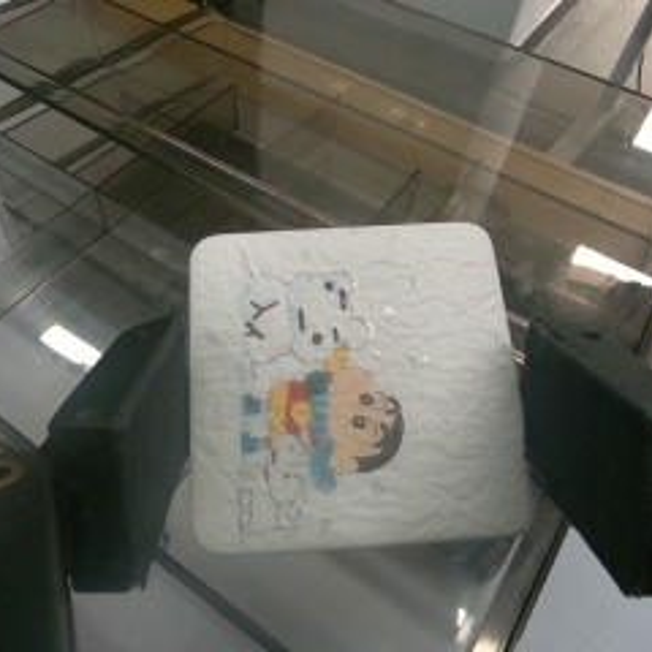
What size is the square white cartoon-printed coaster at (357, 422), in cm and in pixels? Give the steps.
True size: about 4.8 cm
Opposite edges: (195, 395), (515, 378)
Size in the image = sqrt((515 - 195)^2 + (395 - 378)^2) = 320 px
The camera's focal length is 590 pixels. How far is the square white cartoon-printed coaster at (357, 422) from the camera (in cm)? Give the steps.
Distance from the camera = focal length * true size / size in the image = 590 * 4.8 / 320 = 8.8 cm
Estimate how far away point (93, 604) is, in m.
0.18
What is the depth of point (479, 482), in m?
0.08
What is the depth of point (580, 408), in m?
0.07
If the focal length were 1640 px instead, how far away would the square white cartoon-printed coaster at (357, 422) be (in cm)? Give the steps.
Distance from the camera = focal length * true size / size in the image = 1640 * 4.8 / 320 = 24.6 cm
